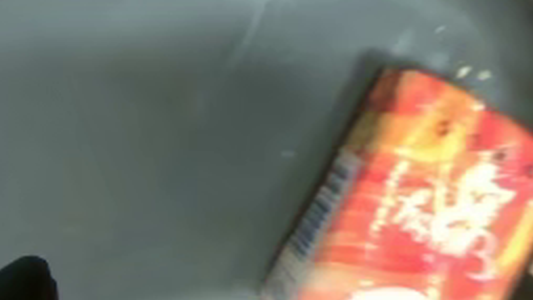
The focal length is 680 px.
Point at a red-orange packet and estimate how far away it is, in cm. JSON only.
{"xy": [403, 254], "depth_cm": 17.0}
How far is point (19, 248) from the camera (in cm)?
17.4
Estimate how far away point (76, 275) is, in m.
0.178
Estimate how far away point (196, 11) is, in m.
0.182
